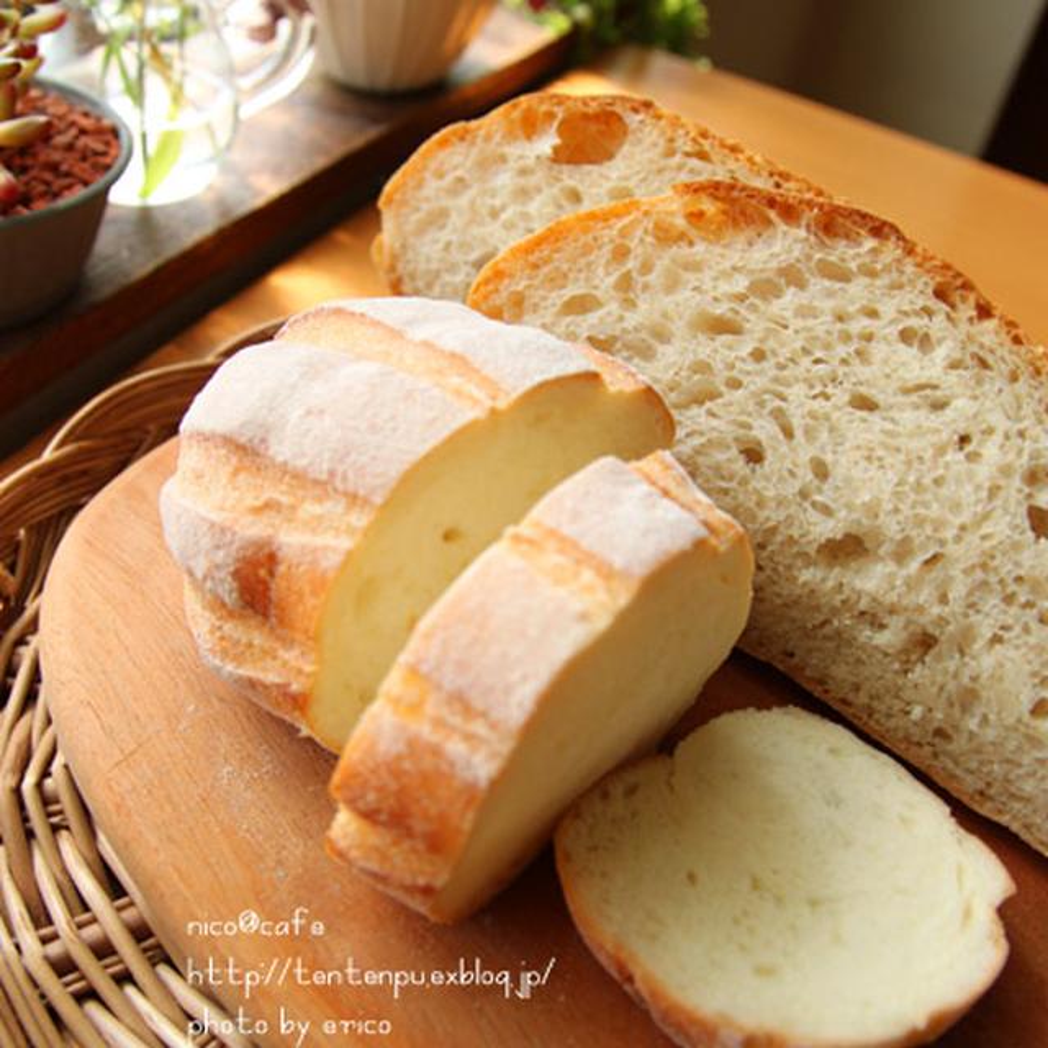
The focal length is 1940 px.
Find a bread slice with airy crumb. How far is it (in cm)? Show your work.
Location: (539, 682)
Endpoints: (365, 875), (700, 495)
Apparent span = √((700 - 365)² + (875 - 495)²) = 507 px
Physical span ≈ 8.9 cm
Depth = focal length · physical span / apparent span = 1940 · 8.9 / 507 = 34.1 cm
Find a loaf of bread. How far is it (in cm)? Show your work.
Location: (372, 485)
Endpoints: (190, 623), (564, 343)
Apparent span = √((564 - 190)² + (623 - 343)²) = 467 px
Physical span ≈ 8.8 cm
Depth = focal length · physical span / apparent span = 1940 · 8.8 / 467 = 36.6 cm
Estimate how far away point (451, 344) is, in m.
0.381
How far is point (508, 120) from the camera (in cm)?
48.0
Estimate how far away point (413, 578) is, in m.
0.360
